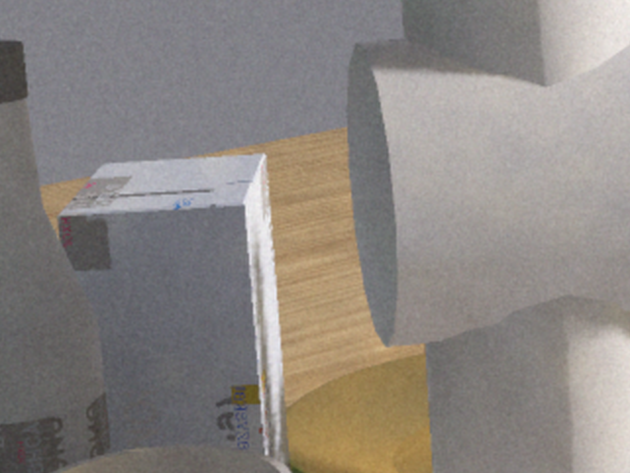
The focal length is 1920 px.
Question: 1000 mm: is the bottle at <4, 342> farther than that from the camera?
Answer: No.

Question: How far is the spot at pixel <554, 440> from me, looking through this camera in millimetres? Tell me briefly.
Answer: The range from the camera to the spot at pixel <554, 440> is 572 mm.

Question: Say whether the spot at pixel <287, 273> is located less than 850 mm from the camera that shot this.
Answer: No.

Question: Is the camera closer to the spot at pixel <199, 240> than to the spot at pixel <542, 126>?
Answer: No.

